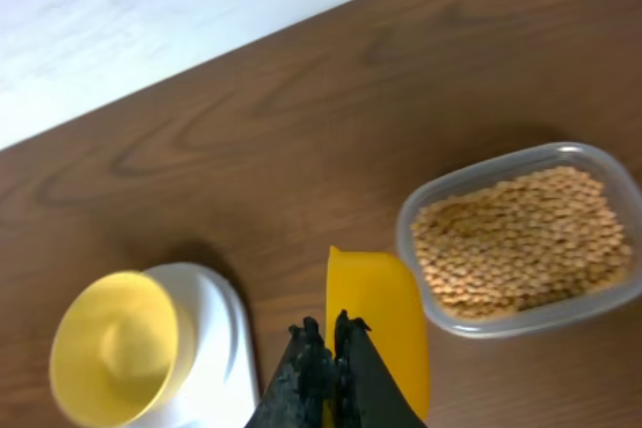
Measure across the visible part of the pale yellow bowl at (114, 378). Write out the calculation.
Actual size ≈ 11.0 cm
Opposite edges: (81, 294), (148, 409)
Size in the image = sqrt((148 - 81)^2 + (409 - 294)^2) = 133 px
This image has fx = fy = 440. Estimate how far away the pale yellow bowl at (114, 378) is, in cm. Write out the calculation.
Depth = focal length * actual size / size in the image = 440 * 11.0 / 133 = 36.4 cm
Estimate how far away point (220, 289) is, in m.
0.391
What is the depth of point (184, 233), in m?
0.464
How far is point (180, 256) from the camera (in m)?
0.455
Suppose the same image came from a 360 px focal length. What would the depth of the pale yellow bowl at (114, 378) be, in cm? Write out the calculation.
Depth = focal length * actual size / size in the image = 360 * 11.0 / 133 = 29.8 cm
